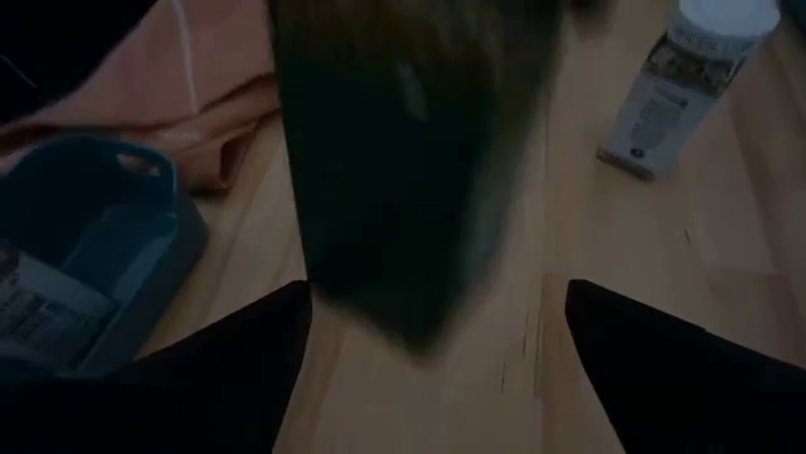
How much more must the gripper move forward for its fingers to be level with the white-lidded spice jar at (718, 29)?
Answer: 11.7cm
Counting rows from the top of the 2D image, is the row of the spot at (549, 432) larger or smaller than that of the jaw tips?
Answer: larger
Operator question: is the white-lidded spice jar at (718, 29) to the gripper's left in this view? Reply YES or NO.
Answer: NO
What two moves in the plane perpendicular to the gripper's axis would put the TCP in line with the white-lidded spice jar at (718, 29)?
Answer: right 13.8cm, then up 8.0cm
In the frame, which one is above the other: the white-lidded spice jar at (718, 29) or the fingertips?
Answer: the white-lidded spice jar at (718, 29)
